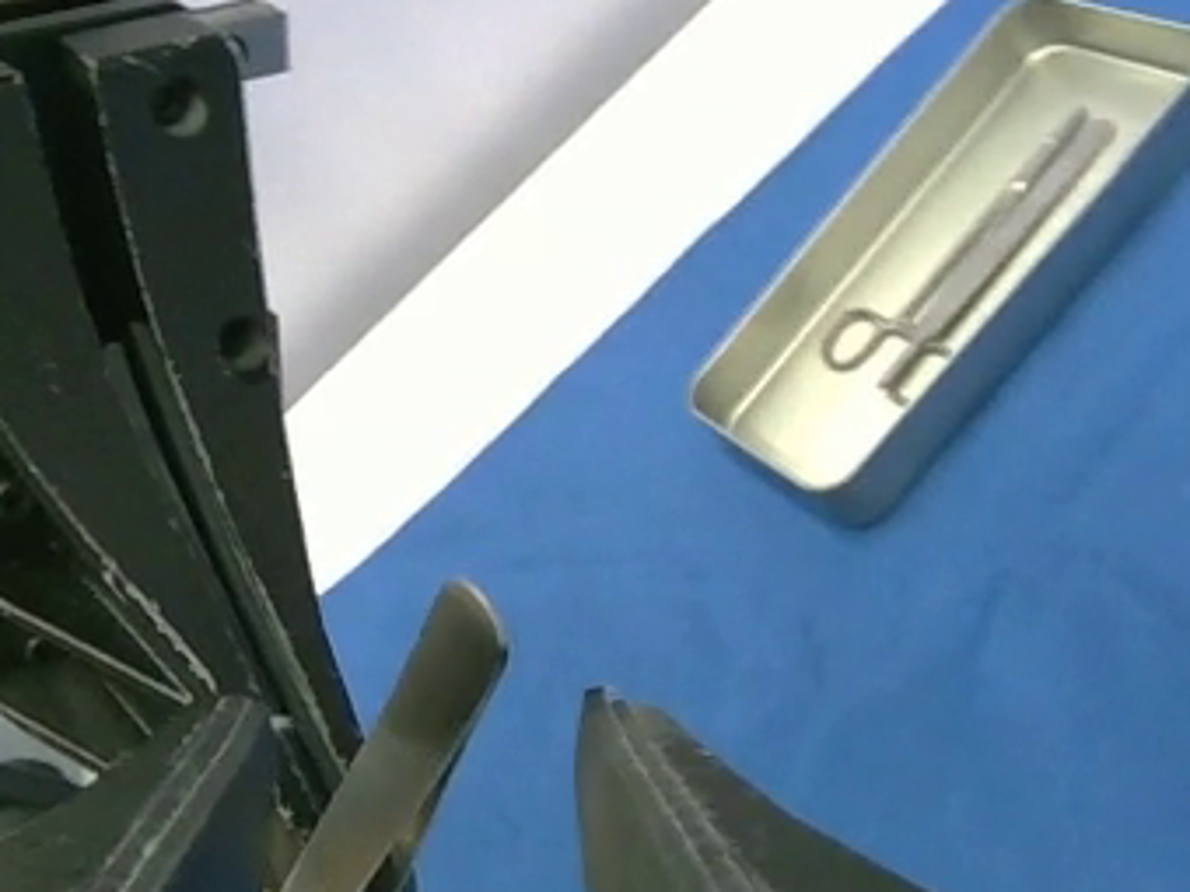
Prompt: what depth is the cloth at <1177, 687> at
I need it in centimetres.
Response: Maybe 38.9 centimetres.

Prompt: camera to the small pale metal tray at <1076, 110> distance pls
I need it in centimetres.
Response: It's about 50.1 centimetres away.

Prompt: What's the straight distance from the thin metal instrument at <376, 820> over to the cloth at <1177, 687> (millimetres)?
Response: ~323 millimetres

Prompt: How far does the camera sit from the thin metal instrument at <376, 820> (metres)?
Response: That's 0.151 metres.

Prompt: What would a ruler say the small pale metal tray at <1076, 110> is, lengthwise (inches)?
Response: Estimated 8.0 inches.

